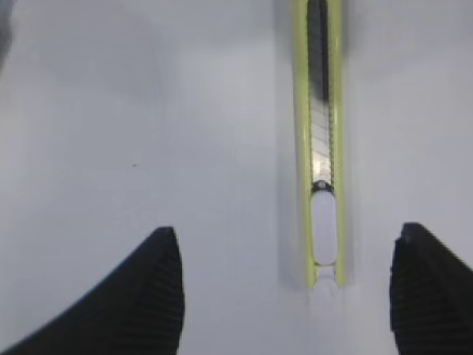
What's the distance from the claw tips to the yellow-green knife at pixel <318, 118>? The fingertips are 0.062 m from the yellow-green knife at pixel <318, 118>.
